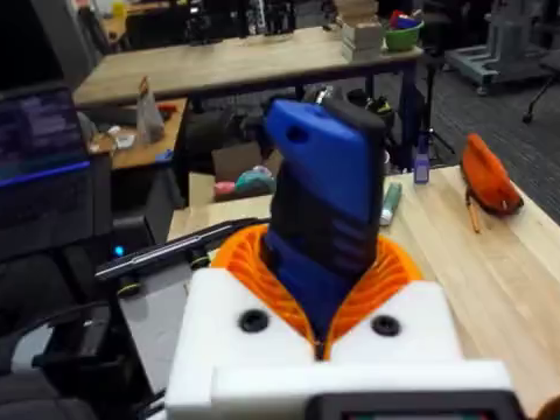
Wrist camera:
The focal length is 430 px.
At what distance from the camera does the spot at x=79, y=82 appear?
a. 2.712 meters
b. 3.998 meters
a. 2.712 meters
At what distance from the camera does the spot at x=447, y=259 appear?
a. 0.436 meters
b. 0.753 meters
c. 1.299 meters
b. 0.753 meters
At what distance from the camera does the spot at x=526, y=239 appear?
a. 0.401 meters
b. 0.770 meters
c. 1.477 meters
b. 0.770 meters
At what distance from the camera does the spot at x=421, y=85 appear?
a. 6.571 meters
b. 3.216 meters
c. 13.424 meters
b. 3.216 meters
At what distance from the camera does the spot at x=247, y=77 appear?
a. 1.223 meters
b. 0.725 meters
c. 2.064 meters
c. 2.064 meters
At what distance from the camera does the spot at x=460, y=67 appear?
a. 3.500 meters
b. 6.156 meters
a. 3.500 meters
